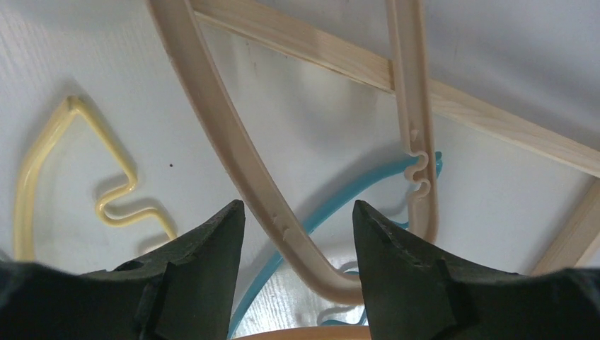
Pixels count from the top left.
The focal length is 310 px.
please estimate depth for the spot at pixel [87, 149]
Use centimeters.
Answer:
17.5 cm
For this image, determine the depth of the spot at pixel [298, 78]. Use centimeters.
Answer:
17.9 cm
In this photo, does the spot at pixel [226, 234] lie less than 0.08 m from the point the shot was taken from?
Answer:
nope
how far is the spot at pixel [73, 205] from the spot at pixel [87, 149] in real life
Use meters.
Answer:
0.039 m
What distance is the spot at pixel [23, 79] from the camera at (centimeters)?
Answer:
15.8 cm
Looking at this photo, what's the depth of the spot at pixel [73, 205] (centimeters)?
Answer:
18.5 cm
